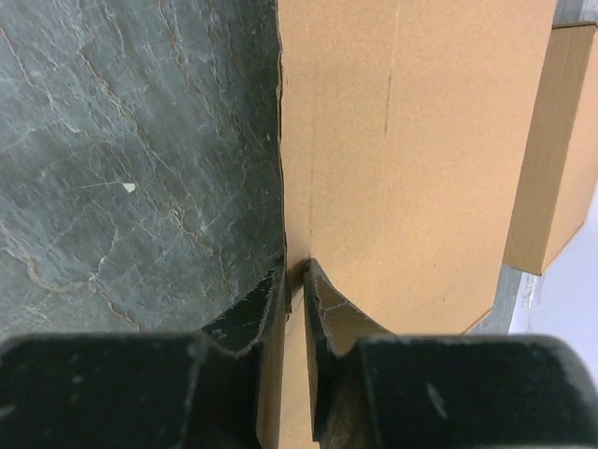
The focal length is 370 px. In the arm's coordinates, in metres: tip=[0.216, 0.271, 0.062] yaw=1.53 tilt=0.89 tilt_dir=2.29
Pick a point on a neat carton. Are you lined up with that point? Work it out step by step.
Neat carton: pixel (559, 170)
Going straight down, the gripper lands at: (225, 233)
Offset right in the image ~ 0.350 m
Offset up in the image ~ -0.001 m
Image right, in the arm's axes = (cos(yaw), sin(yaw)) = (cos(1.53), sin(1.53)) = (0.041, 0.999)
Image up, in the arm's axes = (-sin(yaw), cos(yaw)) = (-0.999, 0.041)
Move = offset right * image right + offset up * image up = 0.350 * (0.041, 0.999) + (-0.001) * (-0.999, 0.041) = (0.015, 0.350) m
New position = tip + move = (0.216, 0.271) + (0.015, 0.350) = (0.231, 0.621) m
Length of the move = sqrt(0.015**2 + 0.350**2) = 0.350 m
Lined up (within 0.02 m)? 0.350 >= 0.02, so no
